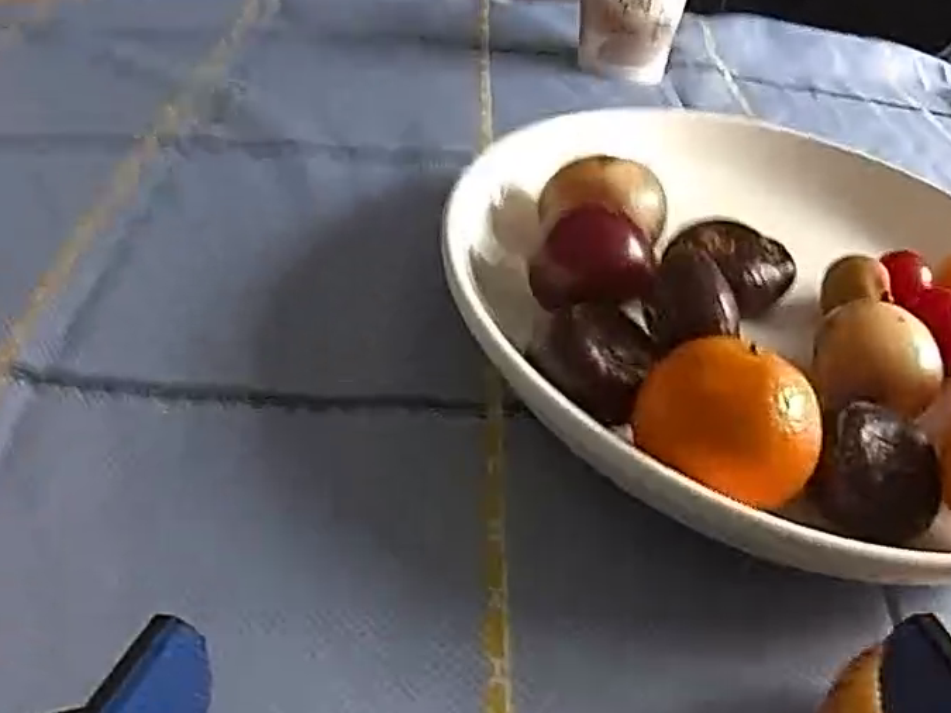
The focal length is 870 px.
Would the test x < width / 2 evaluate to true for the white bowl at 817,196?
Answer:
no
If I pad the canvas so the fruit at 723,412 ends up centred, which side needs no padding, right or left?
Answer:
left
